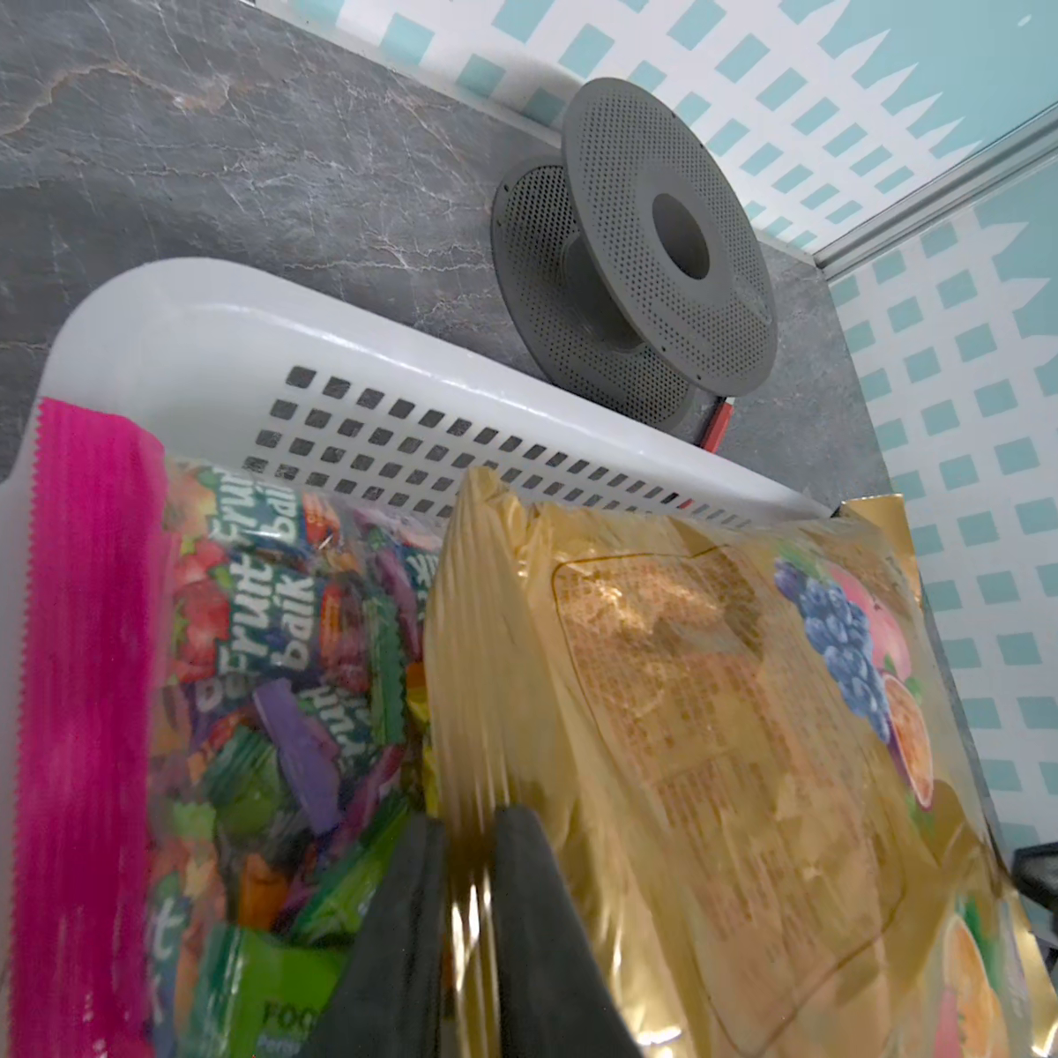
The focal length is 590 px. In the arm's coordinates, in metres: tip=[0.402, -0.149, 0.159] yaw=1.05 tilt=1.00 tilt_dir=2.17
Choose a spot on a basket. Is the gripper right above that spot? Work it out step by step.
Basket: pixel (228, 329)
Going straight down, the gripper lands at: (462, 847)
Gap right in the image ≈ -0.042 m
Gap up in the image ≈ 0.103 m
Image right, in the arm's axes = (cos(yaw), sin(yaw)) = (cos(1.05), sin(1.05)) = (0.498, 0.867)
Image up, in the arm's axes = (-sin(yaw), cos(yaw)) = (-0.867, 0.498)
Move = gap right · image right + gap up · image up = -0.042 · (0.498, 0.867) + 0.103 · (-0.867, 0.498) = (-0.110, 0.015) m
Goal = tip + move = (0.402, -0.149) + (-0.110, 0.015) = (0.292, -0.134) m
Length of the move = √((-0.110)² + 0.015²) = 0.111 m
Lined up (within 0.02 m)? 0.111 ≥ 0.02, so no
